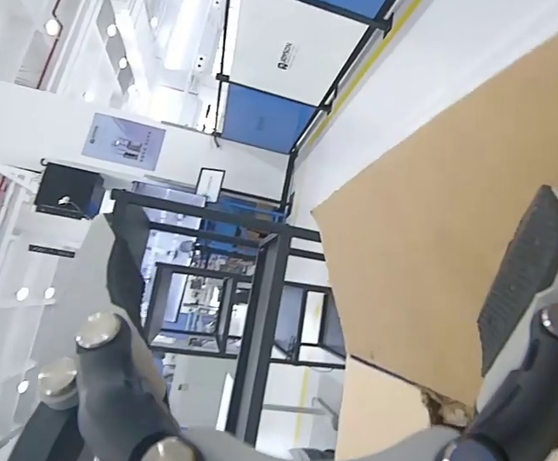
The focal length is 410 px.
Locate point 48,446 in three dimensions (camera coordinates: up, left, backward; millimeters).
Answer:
(-39, 41, -83)

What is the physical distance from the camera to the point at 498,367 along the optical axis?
7.3 centimetres

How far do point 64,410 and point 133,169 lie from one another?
3574mm

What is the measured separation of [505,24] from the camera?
4.554 feet

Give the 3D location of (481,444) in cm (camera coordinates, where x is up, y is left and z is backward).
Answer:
(-3.2, -2.9, -5.9)

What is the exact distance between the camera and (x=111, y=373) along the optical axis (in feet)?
0.260

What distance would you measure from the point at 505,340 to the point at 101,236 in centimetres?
9.6

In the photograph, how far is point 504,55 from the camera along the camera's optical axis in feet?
4.497

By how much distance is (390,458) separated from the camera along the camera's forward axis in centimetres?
6.4

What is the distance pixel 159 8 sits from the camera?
5839 mm

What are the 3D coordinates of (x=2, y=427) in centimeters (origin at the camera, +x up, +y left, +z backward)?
(-236.7, 331.4, -555.1)

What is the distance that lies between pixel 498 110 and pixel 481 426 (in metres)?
0.085

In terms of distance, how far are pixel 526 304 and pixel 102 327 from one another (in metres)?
0.080

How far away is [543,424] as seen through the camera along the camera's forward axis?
6.0 cm

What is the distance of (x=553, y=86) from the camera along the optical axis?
0.098m

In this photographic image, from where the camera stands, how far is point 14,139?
3337 mm
